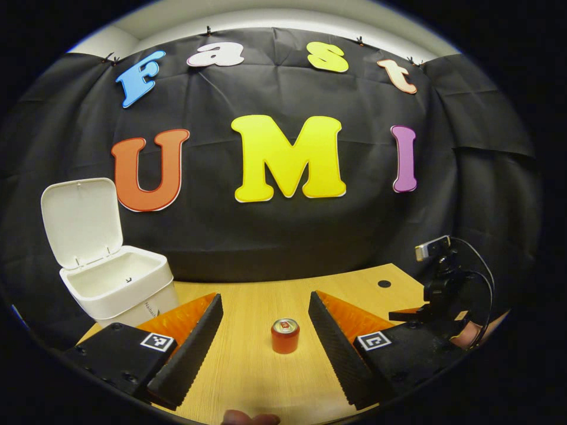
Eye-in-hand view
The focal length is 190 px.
the upright red metal pop can at <285, 335>-the surface at <263, 334> closer to camera = The upright red metal pop can at <285, 335>
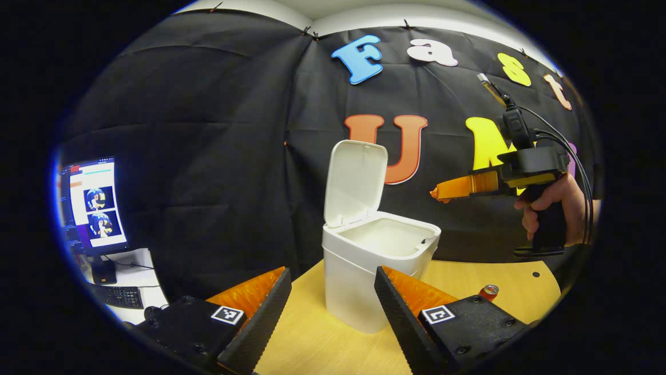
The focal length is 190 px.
the surface at <473, 270>-the surface at <344, 220> closer to camera = The surface at <344, 220>
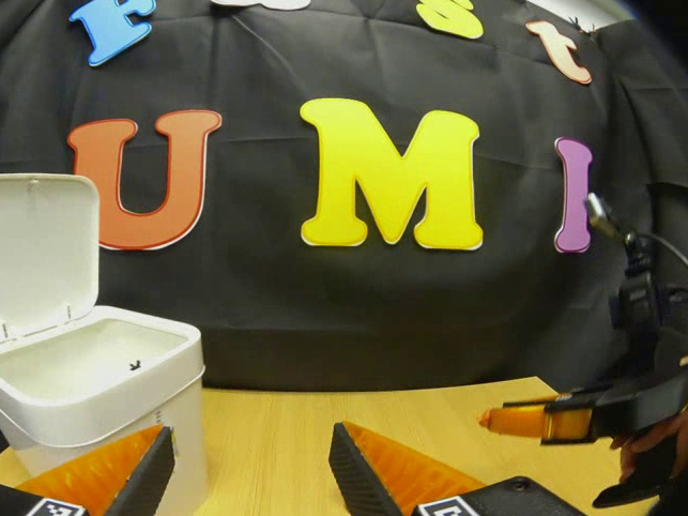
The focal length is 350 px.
the white bin at <80, 378>-the surface at <142, 501> closer to camera = The surface at <142, 501>
